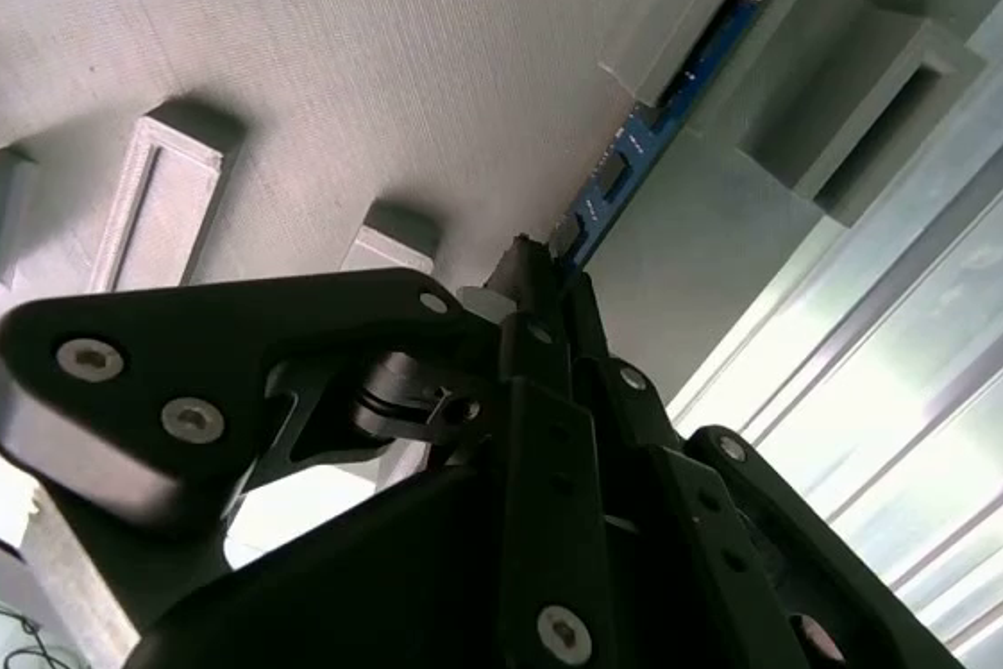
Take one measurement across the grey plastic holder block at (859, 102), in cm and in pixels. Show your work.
True size: about 2.4 cm
Opposite edges: (820, 70), (917, 150)
Size in pixels = sqrt((917 - 820)^2 + (150 - 70)^2) = 126 px
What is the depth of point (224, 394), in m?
0.081
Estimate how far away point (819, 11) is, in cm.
13.6
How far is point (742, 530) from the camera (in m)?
0.091
